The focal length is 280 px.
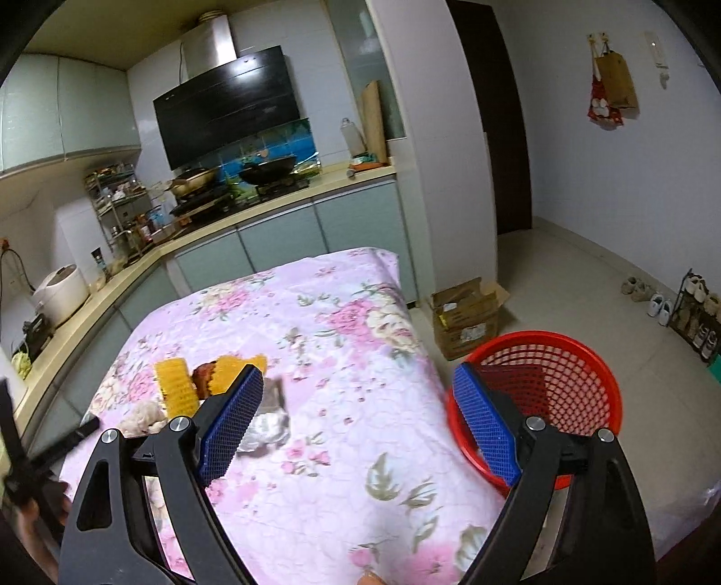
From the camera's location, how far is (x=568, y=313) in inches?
44.48

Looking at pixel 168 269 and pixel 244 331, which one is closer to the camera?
pixel 244 331

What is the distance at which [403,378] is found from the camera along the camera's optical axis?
283mm

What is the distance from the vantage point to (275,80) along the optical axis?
3.803ft

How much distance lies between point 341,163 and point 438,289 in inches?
39.45

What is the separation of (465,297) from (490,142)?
139.2 cm

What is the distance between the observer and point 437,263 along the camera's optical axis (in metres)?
1.094

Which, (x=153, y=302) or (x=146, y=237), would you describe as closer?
(x=153, y=302)

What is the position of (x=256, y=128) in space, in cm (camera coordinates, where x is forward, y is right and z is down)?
(129.4, -57.7, -95.6)

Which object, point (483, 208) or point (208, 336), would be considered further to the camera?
point (483, 208)

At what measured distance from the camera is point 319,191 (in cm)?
113.2

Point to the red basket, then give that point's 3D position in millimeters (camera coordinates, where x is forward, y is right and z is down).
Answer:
[563, 383], at (286, 278, 119)

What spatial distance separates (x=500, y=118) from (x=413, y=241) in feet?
4.693

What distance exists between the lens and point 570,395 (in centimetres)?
27.3

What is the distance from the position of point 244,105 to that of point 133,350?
1.410 meters

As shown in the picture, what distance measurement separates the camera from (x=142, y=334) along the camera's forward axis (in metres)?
0.523

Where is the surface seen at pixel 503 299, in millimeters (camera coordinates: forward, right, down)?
(1054, 609, 14)

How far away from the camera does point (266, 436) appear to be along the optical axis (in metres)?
0.240
